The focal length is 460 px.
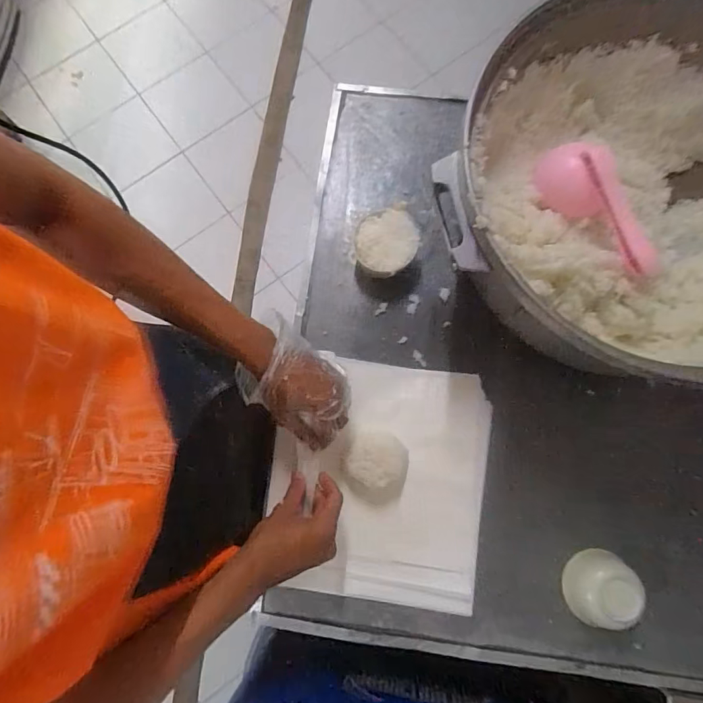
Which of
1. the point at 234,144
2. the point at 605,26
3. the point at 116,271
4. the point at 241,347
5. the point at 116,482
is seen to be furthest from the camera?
the point at 234,144

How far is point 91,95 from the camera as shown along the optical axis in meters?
1.824

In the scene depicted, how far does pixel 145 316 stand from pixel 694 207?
73.5 cm

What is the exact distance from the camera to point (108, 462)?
0.305 meters

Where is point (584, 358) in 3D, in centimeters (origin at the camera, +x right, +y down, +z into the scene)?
(30.1, 0.9, 58.8)

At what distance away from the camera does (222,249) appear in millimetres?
1669

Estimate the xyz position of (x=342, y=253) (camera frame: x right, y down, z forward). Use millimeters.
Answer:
(-13, -146, 676)

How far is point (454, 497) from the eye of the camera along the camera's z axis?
603mm

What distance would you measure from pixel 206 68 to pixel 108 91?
1.387 ft

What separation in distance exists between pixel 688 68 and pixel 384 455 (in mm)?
619

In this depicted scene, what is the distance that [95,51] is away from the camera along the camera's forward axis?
183.9 cm

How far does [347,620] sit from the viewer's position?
0.574 m

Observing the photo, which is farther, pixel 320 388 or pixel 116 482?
pixel 320 388

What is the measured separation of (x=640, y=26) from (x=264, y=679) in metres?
0.941

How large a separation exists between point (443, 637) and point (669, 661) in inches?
10.76

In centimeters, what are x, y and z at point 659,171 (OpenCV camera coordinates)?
(42.1, -24.7, 62.3)

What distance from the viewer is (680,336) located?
53.4cm

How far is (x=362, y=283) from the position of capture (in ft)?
2.194

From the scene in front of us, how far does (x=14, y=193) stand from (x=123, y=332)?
149 mm

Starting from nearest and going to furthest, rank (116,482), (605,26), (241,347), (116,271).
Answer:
1. (116,482)
2. (116,271)
3. (241,347)
4. (605,26)

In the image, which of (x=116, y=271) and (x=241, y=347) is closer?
(x=116, y=271)

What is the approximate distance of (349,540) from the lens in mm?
592

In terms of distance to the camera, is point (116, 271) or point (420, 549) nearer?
point (116, 271)
